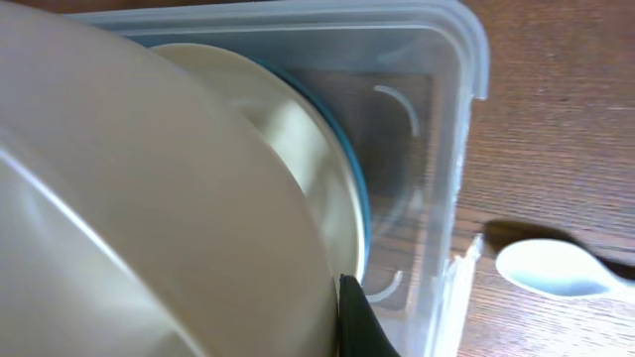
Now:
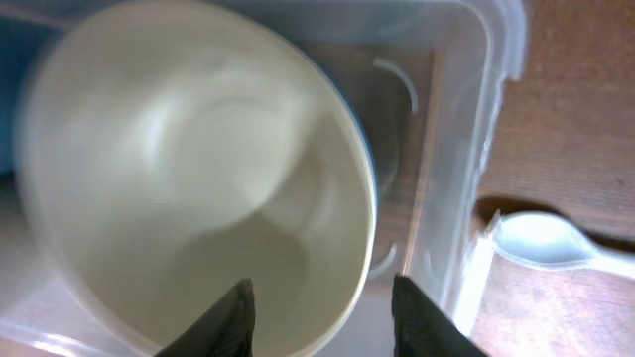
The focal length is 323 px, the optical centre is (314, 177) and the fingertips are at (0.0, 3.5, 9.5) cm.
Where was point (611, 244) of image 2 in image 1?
[631, 274]
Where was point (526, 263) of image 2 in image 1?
[540, 292]
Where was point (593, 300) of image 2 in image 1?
[618, 334]
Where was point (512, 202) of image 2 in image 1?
[522, 228]
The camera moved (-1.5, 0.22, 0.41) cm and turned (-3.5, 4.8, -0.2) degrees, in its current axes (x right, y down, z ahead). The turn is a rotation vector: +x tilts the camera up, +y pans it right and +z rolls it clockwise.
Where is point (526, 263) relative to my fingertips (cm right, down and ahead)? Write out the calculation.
In image 1: (540, 292)
Lens distortion: small
With the camera's turn undone = (540, 292) rotated by (3.5, -4.8, 0.2) degrees = (498, 266)
Parallax in x = 498 - 526 = -28 px
Pixels from centre = 498 - 314 = 184 px
Depth = (focal length * move right - pixels from centre * move ahead) / parallax = (323 * (-1.5) - 184 * 0.41) / (-28) = (-484.5 - 75.44) / (-28) = -559.94 / (-28) = 20.0 cm
Right of the camera: about 13.3 cm
Down from the camera: about 5.4 cm
Offset = (right, down, depth) - fingertips = (13.3, 5.4, 20.0) - (0.0, 3.5, 9.5) = (13.3, 1.9, 10.5) cm
Would closing now pinch that exact spot? no
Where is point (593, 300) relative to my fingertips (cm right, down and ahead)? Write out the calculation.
In image 1: (618, 334)
Lens distortion: small
With the camera's turn undone = (618, 334) rotated by (3.5, -4.8, 0.2) degrees = (563, 301)
Parallax in x = 563 - 593 = -30 px
Pixels from centre = 563 - 314 = 249 px
Depth = (focal length * move right - pixels from centre * move ahead) / parallax = (323 * (-1.5) - 249 * 0.41) / (-30) = (-484.5 - 102.09) / (-30) = -586.59 / (-30) = 19.6 cm
Right of the camera: about 17.2 cm
Down from the camera: about 7.6 cm
Offset = (right, down, depth) - fingertips = (17.2, 7.6, 19.6) - (0.0, 3.5, 9.5) = (17.2, 4.1, 10.1) cm
Would closing now pinch that exact spot? no
